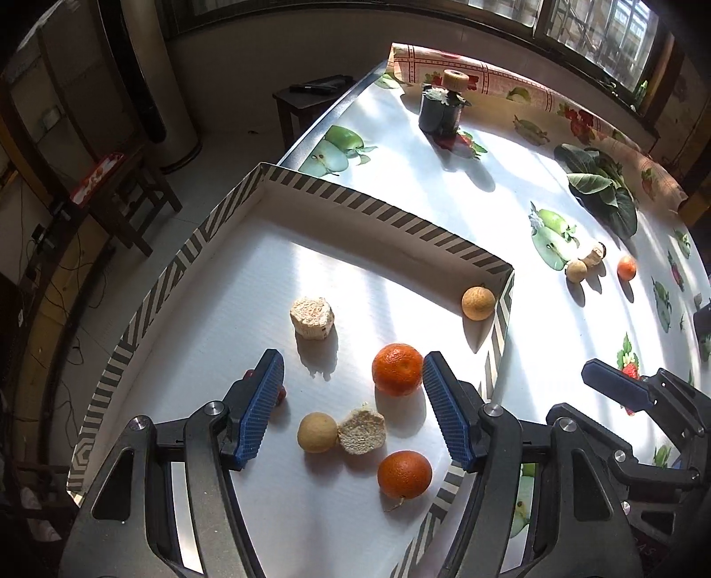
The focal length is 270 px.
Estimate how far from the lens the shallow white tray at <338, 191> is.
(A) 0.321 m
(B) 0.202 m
B
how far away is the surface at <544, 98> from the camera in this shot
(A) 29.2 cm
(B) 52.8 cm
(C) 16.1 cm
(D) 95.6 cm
A
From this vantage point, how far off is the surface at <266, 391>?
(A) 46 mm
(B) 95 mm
B
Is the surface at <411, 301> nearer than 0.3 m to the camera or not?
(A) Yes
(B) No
A
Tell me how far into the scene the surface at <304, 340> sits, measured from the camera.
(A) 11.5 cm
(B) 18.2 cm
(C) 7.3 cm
B
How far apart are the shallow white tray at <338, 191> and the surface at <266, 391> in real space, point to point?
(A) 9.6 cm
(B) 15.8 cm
B
